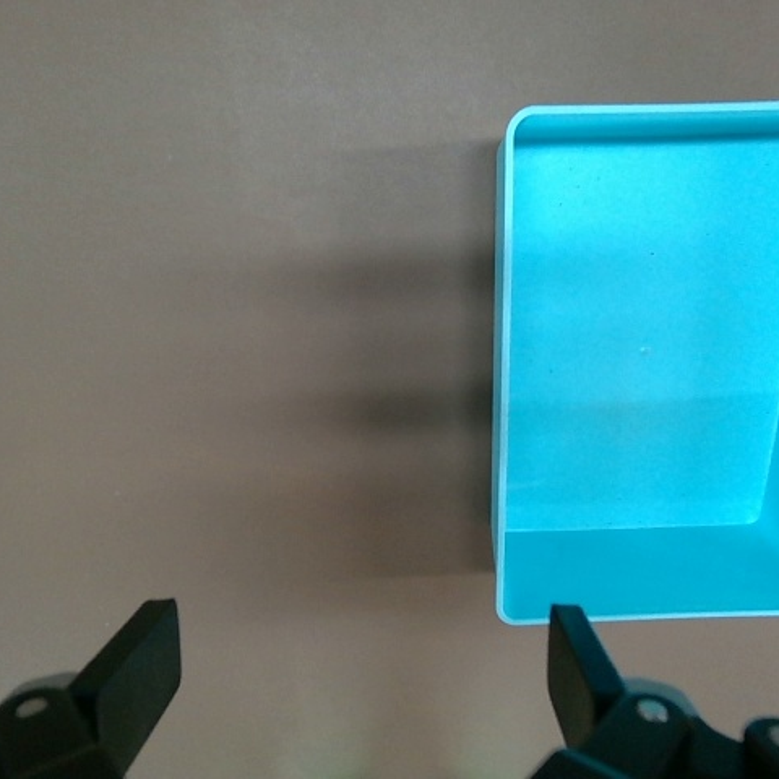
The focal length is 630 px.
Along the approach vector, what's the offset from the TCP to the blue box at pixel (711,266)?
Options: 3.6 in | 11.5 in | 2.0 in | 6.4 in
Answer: 11.5 in
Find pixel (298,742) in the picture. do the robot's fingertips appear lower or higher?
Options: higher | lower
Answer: higher
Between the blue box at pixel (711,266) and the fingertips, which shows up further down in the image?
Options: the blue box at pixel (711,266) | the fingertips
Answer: the fingertips
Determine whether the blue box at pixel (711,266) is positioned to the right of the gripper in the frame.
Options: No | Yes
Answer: Yes
